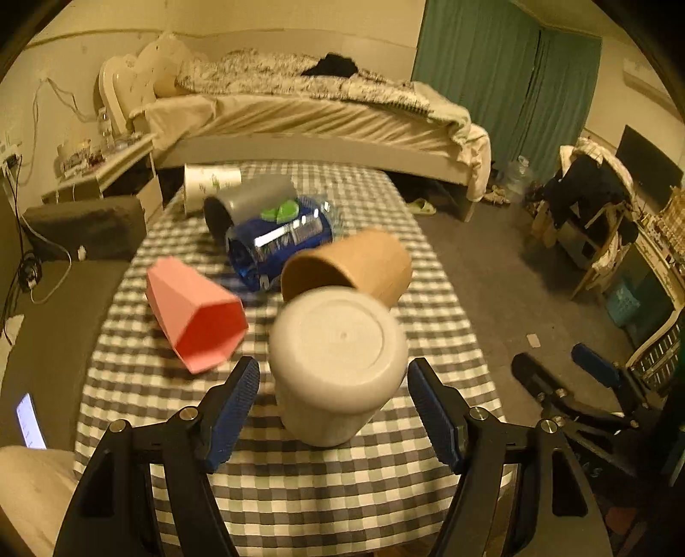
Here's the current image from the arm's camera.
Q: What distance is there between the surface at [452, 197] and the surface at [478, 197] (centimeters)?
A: 27.3 cm.
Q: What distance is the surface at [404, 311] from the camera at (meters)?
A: 0.265 m.
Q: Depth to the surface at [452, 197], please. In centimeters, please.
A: 157.1 cm.
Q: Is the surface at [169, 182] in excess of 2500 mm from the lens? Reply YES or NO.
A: NO.
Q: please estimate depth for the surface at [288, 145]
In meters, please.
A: 1.084 m.
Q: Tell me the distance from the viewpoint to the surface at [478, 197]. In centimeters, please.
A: 131.4 cm.
